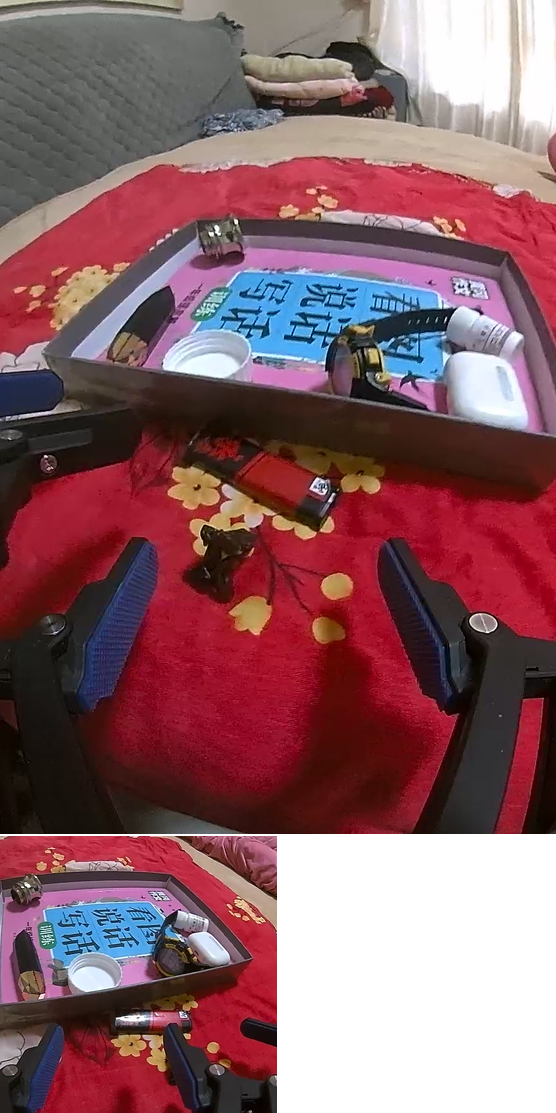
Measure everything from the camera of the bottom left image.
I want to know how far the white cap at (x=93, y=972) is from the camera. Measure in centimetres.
about 20.6 centimetres

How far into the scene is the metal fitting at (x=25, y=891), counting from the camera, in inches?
about 9.3 inches

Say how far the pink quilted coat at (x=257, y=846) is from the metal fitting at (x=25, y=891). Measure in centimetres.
about 81.4 centimetres

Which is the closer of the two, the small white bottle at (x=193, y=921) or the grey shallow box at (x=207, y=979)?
the grey shallow box

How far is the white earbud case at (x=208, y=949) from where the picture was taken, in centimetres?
about 25.1 centimetres

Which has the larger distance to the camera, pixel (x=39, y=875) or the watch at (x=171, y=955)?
pixel (x=39, y=875)

